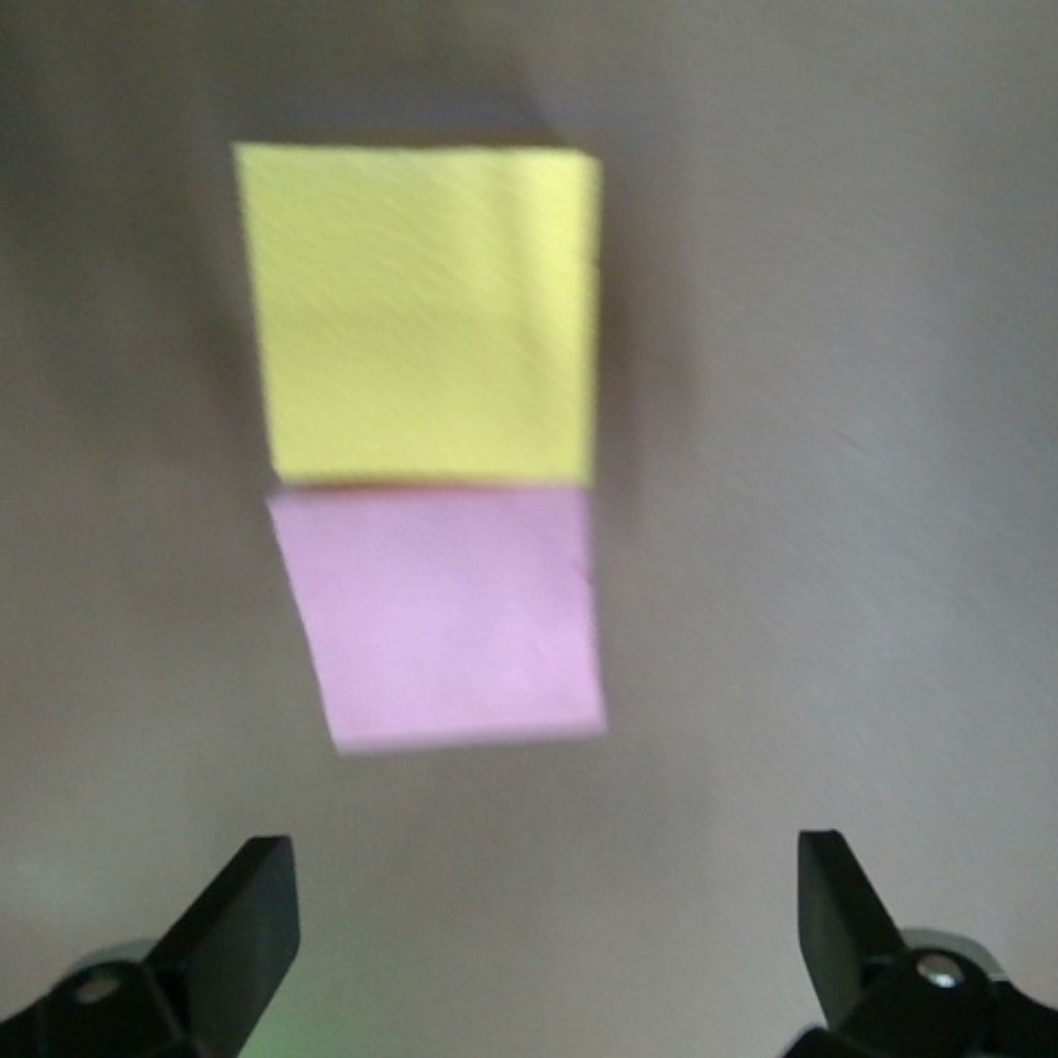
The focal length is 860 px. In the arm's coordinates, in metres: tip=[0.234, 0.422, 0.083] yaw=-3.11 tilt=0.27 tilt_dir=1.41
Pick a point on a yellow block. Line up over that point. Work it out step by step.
Yellow block: at (422, 311)
Going straight down, the gripper lands at: (572, 676)
Offset right in the image ≈ -0.023 m
Offset up in the image ≈ 0.096 m
Image right, in the arm's axes = (cos(yaw), sin(yaw)) = (cos(-3.11), sin(-3.11)) = (-1.000, -0.032)
Image up, in the arm's axes = (-sin(yaw), cos(yaw)) = (0.032, -1.000)
Move = offset right · image right + offset up · image up = -0.023 · (-1.000, -0.032) + 0.096 · (0.032, -1.000) = (0.026, -0.095) m
New position = tip + move = (0.234, 0.422) + (0.026, -0.095) = (0.260, 0.327) m
Distance to move = √(0.026² + (-0.095)²) = 0.098 m
Lined up before moving (within 0.02 m)? 0.098 ≥ 0.02, so no
